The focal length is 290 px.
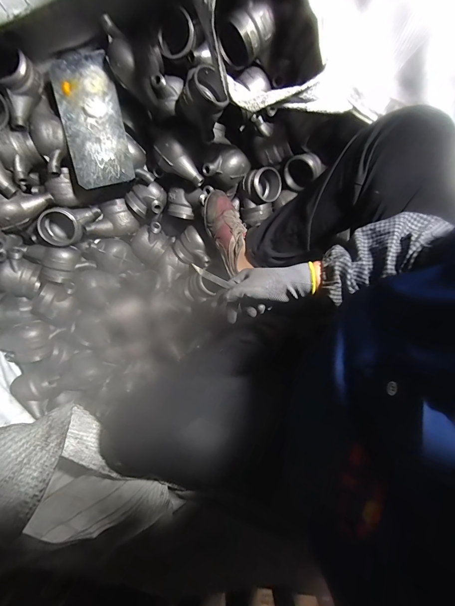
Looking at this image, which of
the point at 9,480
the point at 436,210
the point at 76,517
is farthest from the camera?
the point at 436,210

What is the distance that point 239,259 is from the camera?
0.61 m

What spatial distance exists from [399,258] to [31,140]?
0.69 meters

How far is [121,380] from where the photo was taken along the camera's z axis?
716 mm

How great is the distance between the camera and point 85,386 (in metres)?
0.70

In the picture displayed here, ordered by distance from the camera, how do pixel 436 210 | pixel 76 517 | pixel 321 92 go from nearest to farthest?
1. pixel 76 517
2. pixel 436 210
3. pixel 321 92

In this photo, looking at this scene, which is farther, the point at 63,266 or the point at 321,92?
the point at 63,266

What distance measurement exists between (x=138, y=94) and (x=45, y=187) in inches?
11.01

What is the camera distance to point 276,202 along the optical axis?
697 mm

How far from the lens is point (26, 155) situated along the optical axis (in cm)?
56.4

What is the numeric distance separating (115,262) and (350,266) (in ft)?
1.75

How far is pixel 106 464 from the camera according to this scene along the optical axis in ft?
1.38

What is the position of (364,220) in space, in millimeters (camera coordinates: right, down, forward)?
(221, -134, 464)

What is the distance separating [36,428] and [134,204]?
505mm

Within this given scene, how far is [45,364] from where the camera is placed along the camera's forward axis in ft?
2.30

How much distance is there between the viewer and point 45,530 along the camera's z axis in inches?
13.35

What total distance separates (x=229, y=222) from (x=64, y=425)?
1.530 feet

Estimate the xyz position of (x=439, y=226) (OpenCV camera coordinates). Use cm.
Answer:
(28.2, -10.2, 38.2)

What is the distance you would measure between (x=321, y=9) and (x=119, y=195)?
51.2 cm

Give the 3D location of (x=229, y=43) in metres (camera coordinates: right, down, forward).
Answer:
(0.004, -0.460, 0.509)

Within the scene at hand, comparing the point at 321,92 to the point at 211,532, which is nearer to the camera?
the point at 211,532

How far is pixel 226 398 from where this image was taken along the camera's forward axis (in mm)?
443

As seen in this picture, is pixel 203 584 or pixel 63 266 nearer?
pixel 203 584
